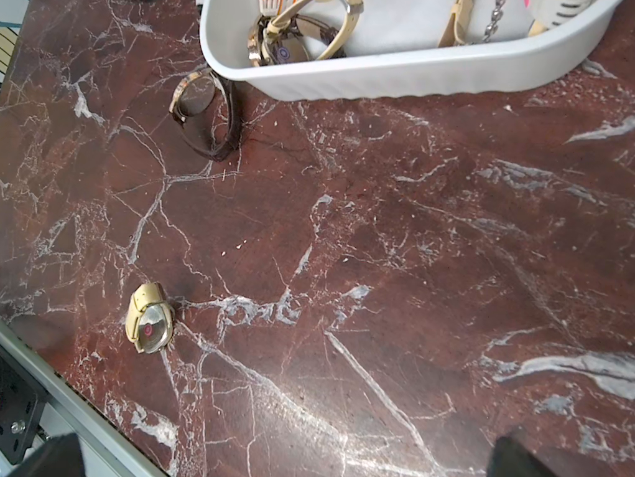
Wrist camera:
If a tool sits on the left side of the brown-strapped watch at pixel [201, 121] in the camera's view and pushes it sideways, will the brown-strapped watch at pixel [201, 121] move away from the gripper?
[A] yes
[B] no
B

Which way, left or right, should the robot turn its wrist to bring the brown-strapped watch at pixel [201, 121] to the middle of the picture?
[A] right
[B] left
B

